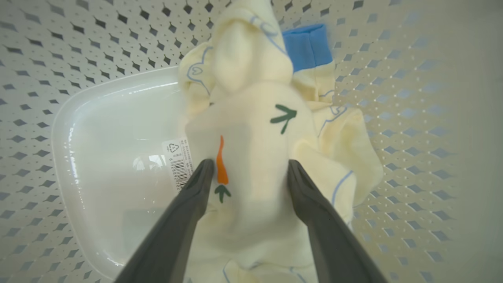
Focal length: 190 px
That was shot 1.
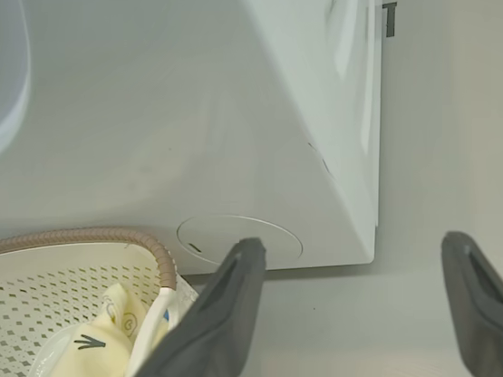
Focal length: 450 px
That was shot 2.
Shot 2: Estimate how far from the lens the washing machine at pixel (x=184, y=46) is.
22.2 centimeters.
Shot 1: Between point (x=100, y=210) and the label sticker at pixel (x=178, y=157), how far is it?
8.2 centimeters.
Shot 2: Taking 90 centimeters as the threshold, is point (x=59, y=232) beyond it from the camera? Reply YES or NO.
NO.
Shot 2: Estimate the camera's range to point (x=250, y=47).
21.3 centimeters.
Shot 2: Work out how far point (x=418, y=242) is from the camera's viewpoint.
41.4 centimeters.
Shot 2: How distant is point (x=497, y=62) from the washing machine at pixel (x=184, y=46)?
43.4 centimeters.
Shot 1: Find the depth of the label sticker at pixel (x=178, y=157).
17.9 centimeters.
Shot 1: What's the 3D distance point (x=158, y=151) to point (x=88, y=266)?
12.4 centimeters.
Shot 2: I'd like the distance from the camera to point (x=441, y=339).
35.6 centimeters.
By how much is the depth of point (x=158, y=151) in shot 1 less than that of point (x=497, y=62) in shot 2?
31.8 centimeters.
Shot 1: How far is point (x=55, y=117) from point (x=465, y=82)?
27.2 centimeters.
